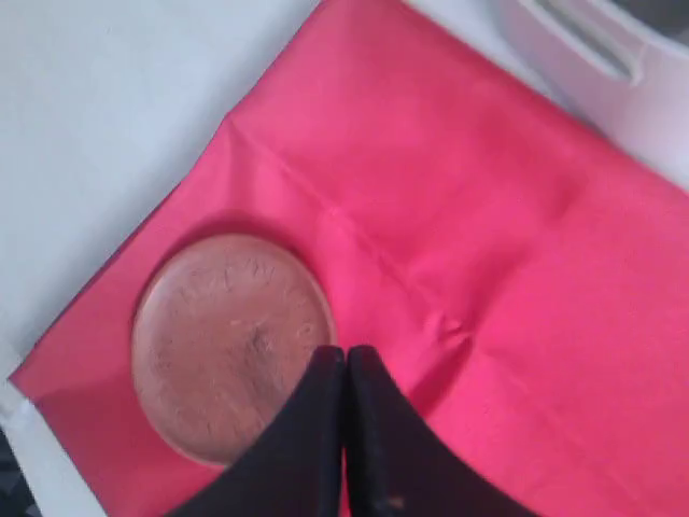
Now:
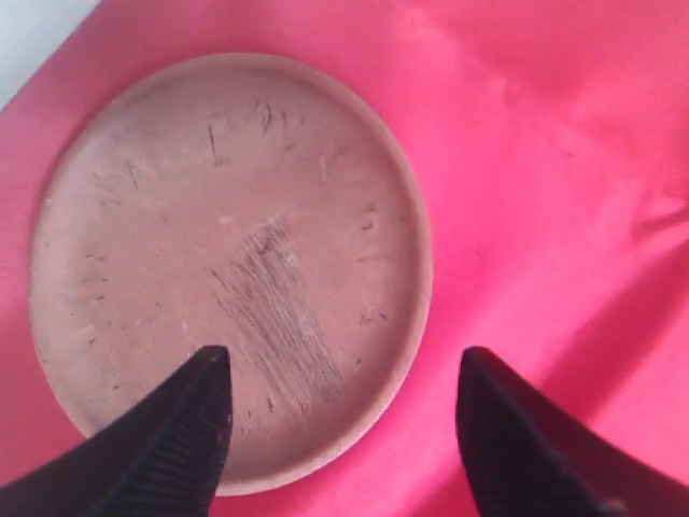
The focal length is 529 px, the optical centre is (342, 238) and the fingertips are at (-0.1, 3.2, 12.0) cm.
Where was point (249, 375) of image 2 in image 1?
[248, 409]
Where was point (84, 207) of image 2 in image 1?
[159, 314]
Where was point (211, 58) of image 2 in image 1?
[227, 233]
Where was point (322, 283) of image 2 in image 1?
[285, 359]
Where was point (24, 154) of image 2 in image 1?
[125, 283]
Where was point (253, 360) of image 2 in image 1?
[249, 401]
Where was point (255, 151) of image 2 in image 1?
[249, 285]
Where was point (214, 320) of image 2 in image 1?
[229, 378]
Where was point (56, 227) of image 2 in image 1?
[144, 325]
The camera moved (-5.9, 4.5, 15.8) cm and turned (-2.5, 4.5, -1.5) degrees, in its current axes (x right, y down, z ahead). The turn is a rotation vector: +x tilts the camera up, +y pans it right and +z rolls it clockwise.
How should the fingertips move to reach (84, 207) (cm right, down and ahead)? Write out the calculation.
Same point in image 1: (159, 314)
Lens distortion: small
Without the rotation = (159, 314) rotated by (2.5, -4.5, 1.5) degrees = (110, 287)
Parallax in y = 287 − 207 = 80 px
Pixels from centre = 287 − 238 = 49 px
Depth = (focal length × move down − pixels from centre × move ahead) ÷ parallax = (529 × 4.5 − 49 × 15.8) ÷ 80 = (2380.5 − 774.2) ÷ 80 = 1606.3 ÷ 80 = 20.1 cm
Right of the camera = (x − centre x) × depth ÷ focal length = (84 − 342) × 20.1 ÷ 529 = -9.8 cm
Down from the camera = (y − centre y) × depth ÷ focal length = (207 − 238) × 20.1 ÷ 529 = -1.2 cm
From the fingertips = (right, down, depth) − fingertips = (-9.8, -1.2, 20.1) − (-0.1, 3.2, 12.0) = (-9.7, -4.4, 8.1) cm
Between the fingers? no
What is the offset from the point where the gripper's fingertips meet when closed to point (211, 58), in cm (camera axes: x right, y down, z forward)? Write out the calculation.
Same point in image 1: (227, 233)
Lens distortion: small
Without the rotation = (227, 233) rotated by (2.5, -4.5, 1.5) degrees = (183, 206)
Parallax in y = 206 − 58 = 148 px
Pixels from centre = 206 − 238 = -32 px
Depth = (focal length × move down − pixels from centre × move ahead) ÷ parallax = (529 × 4.5 − (-32) × 15.8) ÷ 148 = (2380.5 − (-505.6)) ÷ 148 = 2886.1 ÷ 148 = 19.5 cm
Right of the camera = (x − centre x) × depth ÷ focal length = (211 − 342) × 19.5 ÷ 529 = -4.8 cm
Down from the camera = (y − centre y) × depth ÷ focal length = (58 − 238) × 19.5 ÷ 529 = -6.6 cm
From the fingertips = (right, down, depth) − fingertips = (-4.8, -6.6, 19.5) − (-0.1, 3.2, 12.0) = (-4.7, -9.8, 7.5) cm
Between the fingers? no
